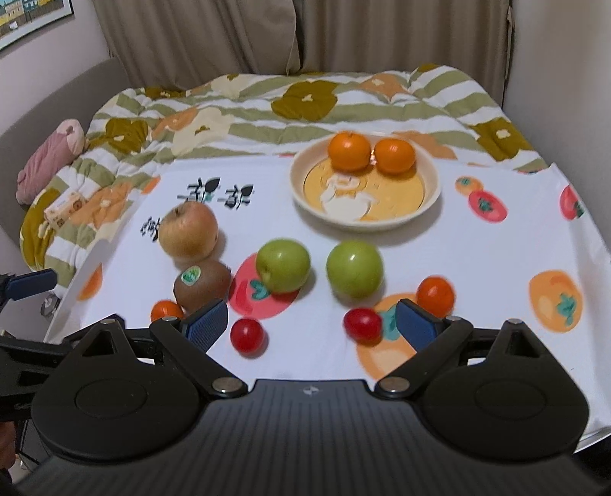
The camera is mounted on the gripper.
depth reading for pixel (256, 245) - 0.330 meters.
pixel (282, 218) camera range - 0.356 meters.
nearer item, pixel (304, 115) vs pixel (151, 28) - Pixel (304, 115).
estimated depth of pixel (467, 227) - 0.310 meters.
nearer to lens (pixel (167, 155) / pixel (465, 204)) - Pixel (465, 204).
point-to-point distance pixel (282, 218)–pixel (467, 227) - 0.231 meters.
